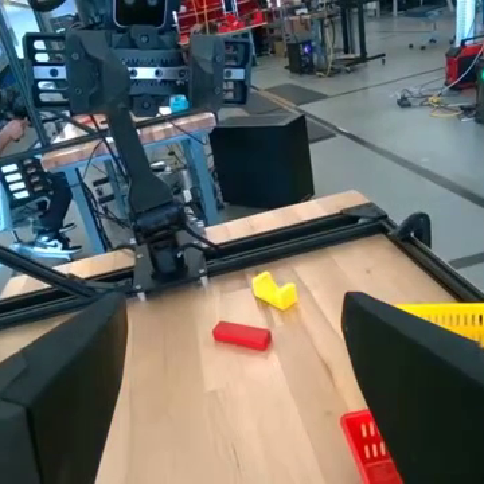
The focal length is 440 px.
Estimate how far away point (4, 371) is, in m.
0.065
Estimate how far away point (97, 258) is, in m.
0.879
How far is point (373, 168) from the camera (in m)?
3.092
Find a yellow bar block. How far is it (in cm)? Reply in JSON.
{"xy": [281, 296], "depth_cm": 61.0}
